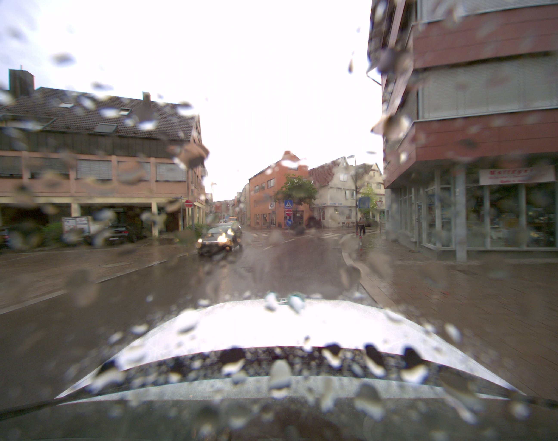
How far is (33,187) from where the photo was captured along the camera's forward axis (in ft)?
50.9

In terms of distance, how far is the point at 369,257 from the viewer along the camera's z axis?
8210 mm

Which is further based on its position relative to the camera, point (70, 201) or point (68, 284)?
point (70, 201)

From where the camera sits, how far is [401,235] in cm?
1217

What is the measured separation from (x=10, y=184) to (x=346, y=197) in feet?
121

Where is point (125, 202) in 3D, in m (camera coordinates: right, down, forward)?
(-12.85, -1.32, 17.07)

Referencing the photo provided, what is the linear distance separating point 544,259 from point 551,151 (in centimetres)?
315

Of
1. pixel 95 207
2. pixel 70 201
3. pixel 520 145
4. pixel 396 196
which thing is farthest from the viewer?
pixel 95 207

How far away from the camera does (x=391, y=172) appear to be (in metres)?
10.7

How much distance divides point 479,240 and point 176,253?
12814 millimetres

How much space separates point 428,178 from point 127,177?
2068cm

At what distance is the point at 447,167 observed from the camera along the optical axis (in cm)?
759

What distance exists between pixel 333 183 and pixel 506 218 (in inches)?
1054

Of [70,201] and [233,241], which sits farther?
[70,201]

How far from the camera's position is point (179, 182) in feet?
58.3

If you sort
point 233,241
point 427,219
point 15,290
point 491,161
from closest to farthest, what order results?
1. point 15,290
2. point 491,161
3. point 427,219
4. point 233,241

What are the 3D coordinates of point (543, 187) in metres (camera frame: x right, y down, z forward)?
(8.76, -1.06, 7.01)

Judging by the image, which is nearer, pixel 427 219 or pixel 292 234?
pixel 427 219

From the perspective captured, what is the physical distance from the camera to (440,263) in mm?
6901

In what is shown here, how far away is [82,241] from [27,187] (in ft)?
20.6

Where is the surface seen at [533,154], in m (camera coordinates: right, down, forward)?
(7.55, -1.94, 6.30)

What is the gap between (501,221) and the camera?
7188mm

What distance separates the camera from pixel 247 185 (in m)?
50.4
